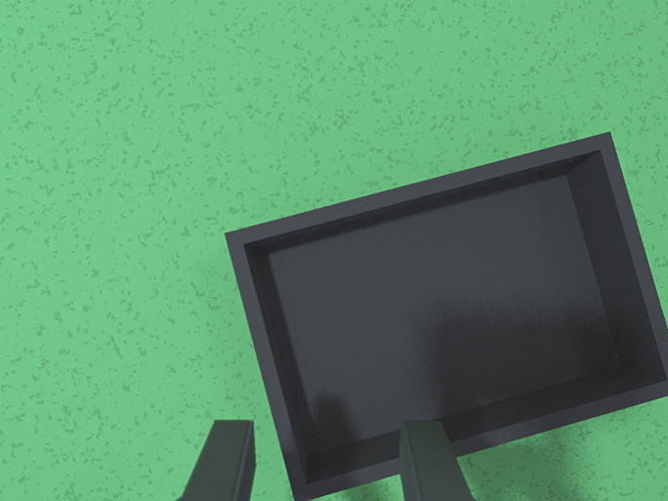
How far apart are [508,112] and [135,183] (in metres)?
0.189

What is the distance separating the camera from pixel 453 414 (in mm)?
241

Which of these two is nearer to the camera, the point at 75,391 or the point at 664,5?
the point at 75,391

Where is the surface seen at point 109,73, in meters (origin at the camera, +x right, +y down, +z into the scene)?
(-0.110, -0.087, 0.243)

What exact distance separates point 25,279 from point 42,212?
0.110 ft

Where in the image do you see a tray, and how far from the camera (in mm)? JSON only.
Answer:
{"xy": [453, 313], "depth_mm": 244}

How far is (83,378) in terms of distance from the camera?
23.7cm

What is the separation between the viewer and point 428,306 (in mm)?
243

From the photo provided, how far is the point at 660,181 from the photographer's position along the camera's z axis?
0.255 meters

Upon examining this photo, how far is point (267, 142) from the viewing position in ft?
0.807

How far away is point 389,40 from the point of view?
0.251 meters

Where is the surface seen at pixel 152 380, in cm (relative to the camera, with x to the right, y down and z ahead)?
(-8.7, 6.3, 23.9)

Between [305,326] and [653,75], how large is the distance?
218 mm

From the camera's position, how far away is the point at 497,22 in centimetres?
25.4

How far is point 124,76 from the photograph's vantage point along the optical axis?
0.244 m

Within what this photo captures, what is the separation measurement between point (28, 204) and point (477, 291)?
222 millimetres
